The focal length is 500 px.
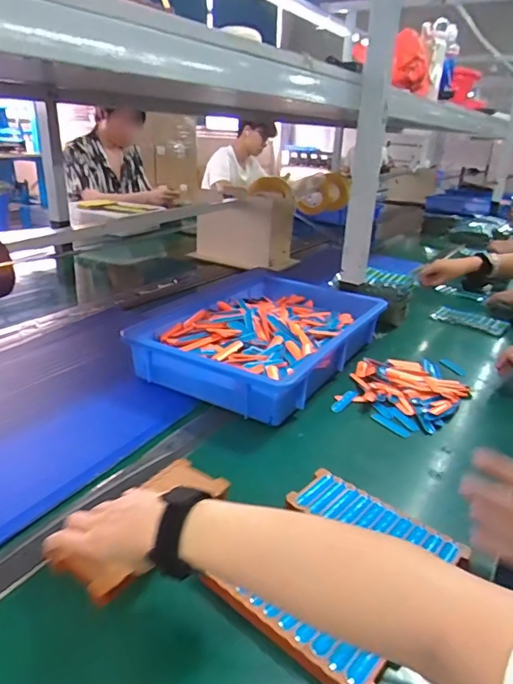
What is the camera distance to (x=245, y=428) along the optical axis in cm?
67.5

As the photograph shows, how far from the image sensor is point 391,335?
3.571 ft

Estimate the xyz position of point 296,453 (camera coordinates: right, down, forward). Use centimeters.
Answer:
(5.2, 14.5, 64.9)

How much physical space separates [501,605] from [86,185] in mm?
2349

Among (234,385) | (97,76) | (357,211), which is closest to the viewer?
(234,385)

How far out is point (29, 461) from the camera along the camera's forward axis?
0.582 metres

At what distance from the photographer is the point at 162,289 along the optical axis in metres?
1.202

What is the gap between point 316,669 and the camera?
0.372m

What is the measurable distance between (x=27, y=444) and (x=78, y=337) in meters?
0.328

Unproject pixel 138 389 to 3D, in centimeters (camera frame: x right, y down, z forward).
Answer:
(-17.8, 7.2, 75.0)

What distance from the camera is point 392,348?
44.19 inches

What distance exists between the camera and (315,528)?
0.300 m

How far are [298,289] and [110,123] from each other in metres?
1.607

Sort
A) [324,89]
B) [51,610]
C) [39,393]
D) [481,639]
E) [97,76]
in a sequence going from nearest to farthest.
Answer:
[481,639], [51,610], [39,393], [97,76], [324,89]

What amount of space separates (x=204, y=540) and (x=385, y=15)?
0.856 m

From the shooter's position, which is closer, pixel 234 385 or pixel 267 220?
pixel 234 385

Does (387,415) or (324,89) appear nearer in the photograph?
(387,415)

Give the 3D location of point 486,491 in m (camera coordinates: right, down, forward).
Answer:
(0.189, 0.123, 0.408)

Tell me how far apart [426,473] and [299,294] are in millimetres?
529

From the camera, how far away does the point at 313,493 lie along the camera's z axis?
0.549 metres

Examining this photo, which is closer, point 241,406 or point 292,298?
point 241,406

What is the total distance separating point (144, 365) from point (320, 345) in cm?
27.3

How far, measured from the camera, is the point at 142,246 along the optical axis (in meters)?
2.164
